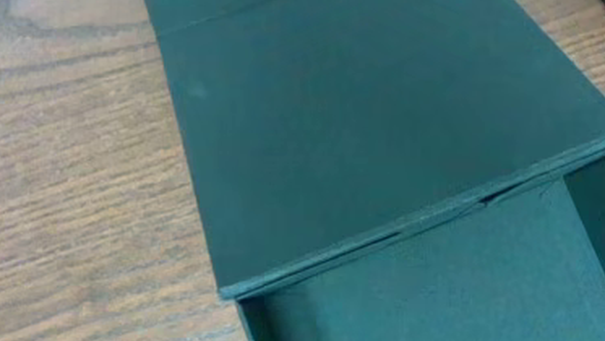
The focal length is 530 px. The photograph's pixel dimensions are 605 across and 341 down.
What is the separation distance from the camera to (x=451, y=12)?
286 mm

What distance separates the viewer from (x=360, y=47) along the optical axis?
0.286m

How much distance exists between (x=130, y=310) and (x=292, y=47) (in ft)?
0.564

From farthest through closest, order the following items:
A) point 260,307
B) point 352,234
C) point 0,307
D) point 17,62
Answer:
point 17,62, point 0,307, point 260,307, point 352,234

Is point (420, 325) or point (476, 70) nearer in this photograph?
point (476, 70)

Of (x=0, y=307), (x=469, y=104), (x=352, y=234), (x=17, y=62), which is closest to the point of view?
(x=352, y=234)

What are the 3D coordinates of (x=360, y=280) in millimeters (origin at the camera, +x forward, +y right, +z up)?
(298, 34, -63)

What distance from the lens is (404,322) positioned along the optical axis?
11.47 inches

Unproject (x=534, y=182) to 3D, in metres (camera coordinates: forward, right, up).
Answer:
(0.233, 0.108, -0.006)

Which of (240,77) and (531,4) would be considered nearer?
(240,77)

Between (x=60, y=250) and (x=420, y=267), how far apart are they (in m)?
0.204

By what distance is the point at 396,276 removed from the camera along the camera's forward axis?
0.297m

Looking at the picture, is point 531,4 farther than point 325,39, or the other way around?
point 531,4

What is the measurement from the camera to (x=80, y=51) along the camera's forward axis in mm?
337

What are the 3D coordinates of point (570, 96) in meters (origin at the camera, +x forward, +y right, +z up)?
(0.233, 0.125, 0.035)

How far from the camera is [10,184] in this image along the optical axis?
0.323 meters

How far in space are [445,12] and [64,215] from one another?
0.798 feet

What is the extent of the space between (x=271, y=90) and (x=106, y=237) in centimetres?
12.7

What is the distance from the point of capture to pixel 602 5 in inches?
12.76

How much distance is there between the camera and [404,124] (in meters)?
0.248

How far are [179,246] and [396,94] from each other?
0.150m

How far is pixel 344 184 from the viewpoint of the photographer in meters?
0.237

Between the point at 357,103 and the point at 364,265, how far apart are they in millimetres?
95
